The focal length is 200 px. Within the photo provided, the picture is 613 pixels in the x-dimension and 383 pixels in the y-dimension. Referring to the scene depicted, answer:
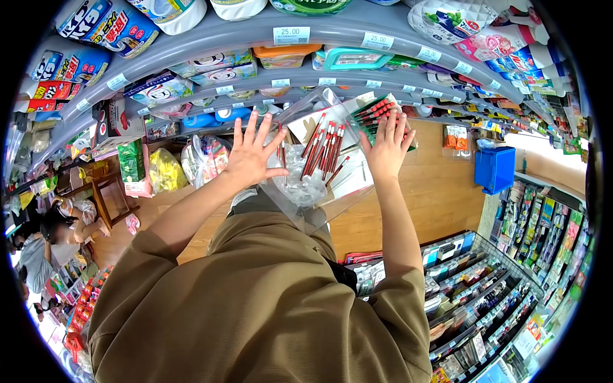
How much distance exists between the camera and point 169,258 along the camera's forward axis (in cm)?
27.9

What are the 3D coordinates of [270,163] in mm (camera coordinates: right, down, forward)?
(-86, -67, 535)

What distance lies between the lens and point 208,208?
34.7cm

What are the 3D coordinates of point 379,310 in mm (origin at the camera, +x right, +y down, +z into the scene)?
(128, 204, 262)

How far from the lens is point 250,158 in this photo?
41.4cm

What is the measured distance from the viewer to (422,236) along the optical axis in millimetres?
1622

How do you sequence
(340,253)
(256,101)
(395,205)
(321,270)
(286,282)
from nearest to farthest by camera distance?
(286,282) < (321,270) < (395,205) < (256,101) < (340,253)

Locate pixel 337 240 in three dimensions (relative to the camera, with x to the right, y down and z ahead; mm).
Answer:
(296, 435, 1566)

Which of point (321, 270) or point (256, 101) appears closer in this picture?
point (321, 270)

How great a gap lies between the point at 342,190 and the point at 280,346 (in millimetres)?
535

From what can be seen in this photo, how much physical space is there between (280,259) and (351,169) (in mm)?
435

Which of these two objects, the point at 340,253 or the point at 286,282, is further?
the point at 340,253

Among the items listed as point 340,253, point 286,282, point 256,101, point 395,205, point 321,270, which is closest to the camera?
point 286,282

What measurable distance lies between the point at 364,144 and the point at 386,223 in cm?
19.6

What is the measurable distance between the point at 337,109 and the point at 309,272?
0.48 m

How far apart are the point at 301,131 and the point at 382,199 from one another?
1.038ft

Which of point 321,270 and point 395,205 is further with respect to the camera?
point 395,205

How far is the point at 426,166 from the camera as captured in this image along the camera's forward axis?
1.45 m

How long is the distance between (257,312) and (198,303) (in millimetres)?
77

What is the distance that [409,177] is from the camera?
1499 millimetres

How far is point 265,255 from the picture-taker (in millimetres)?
289

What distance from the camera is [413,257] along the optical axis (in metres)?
0.34

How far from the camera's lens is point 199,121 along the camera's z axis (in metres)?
0.84
